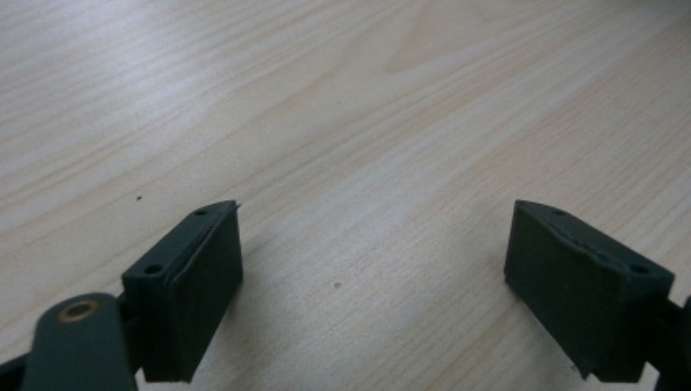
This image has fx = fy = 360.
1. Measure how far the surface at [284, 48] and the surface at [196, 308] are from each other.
It comes to 125 mm.
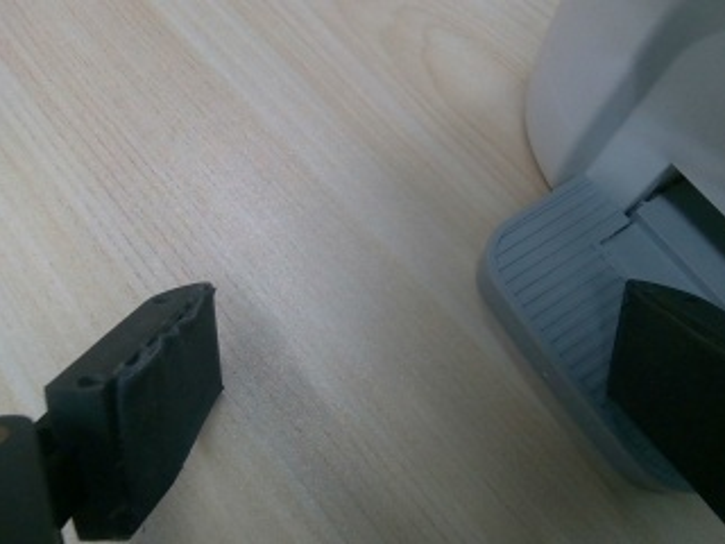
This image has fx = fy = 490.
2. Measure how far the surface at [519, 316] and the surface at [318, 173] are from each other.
It comes to 64 mm.
